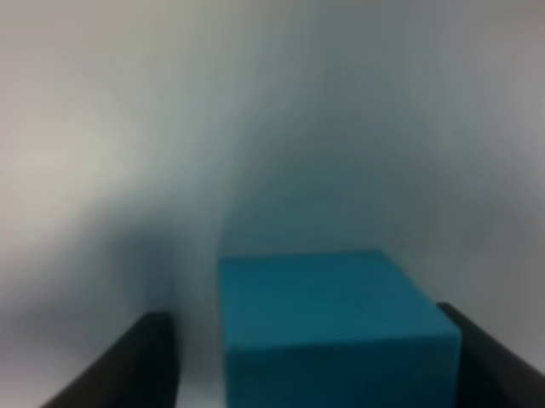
(1) From this vantage point, how far off is the spot at (48, 210)?
A) 10.8 cm
B) 23.0 cm
Solution: A) 10.8 cm
(2) What's the depth to the spot at (412, 62)?
A) 3.7 cm
B) 11.1 cm
C) 6.4 cm
D) 19.4 cm
Solution: B) 11.1 cm
(3) Hey, which is nearer the camera, the spot at (255, 348) or the spot at (406, 263)?
A) the spot at (255, 348)
B) the spot at (406, 263)
Solution: A) the spot at (255, 348)
(4) Check whether the distance from the camera to the spot at (334, 68) exceeds 4.5 cm.
A) Yes
B) No
Solution: A) Yes
(5) Checking: how far is the spot at (37, 182) from my camera right now?
A) 18.0 cm
B) 6.3 cm
C) 30.5 cm
D) 10.7 cm
Solution: D) 10.7 cm
